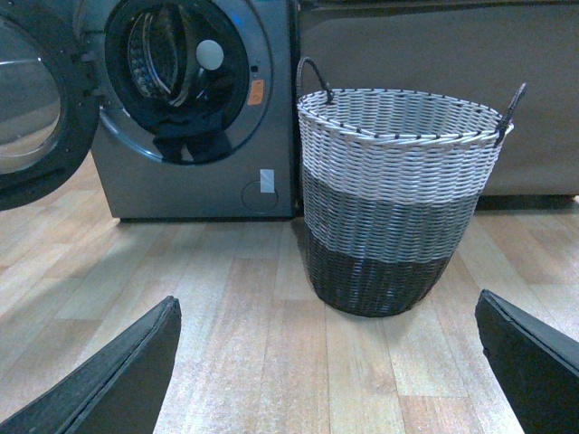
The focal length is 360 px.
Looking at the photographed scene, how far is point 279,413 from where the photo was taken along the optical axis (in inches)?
24.24

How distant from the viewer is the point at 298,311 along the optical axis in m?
0.849

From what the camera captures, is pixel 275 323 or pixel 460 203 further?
pixel 275 323

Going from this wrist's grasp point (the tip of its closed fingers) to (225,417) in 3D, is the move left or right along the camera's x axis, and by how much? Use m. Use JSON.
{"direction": "left", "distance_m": 0.117}

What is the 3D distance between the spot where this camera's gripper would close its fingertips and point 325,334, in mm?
724

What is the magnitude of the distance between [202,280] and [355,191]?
0.498 meters

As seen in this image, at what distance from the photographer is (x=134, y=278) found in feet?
3.168

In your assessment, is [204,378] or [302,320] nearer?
[204,378]

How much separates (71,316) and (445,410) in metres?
0.830

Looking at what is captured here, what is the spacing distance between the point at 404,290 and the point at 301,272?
0.289 meters

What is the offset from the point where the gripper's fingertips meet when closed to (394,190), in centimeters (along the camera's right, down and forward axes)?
(18.4, -7.9, 55.6)

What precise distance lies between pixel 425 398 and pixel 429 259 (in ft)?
0.858

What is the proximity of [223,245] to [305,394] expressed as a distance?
21.65 inches

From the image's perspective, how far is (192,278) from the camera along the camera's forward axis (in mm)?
961

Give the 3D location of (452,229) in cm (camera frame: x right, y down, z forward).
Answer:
(32.5, 1.5, 71.5)

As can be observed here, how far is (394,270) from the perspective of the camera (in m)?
0.747

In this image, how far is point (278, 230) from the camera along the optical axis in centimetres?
114.2

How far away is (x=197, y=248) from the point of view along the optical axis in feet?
3.540

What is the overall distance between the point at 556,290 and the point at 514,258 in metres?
0.132

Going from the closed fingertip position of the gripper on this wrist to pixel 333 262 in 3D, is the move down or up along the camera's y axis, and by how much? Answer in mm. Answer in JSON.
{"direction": "down", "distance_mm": 68}

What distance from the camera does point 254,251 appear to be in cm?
105.2

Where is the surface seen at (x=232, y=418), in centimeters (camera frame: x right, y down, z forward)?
(-9.8, 33.5, 60.9)

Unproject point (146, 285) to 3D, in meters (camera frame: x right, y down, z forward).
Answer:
(-0.378, 0.168, 0.946)

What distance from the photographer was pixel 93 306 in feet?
2.892

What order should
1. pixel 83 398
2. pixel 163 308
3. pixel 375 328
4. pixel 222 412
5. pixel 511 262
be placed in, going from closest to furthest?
pixel 83 398, pixel 163 308, pixel 222 412, pixel 375 328, pixel 511 262

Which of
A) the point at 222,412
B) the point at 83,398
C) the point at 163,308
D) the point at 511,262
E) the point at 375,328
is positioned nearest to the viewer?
the point at 83,398

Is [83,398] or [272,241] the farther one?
[272,241]
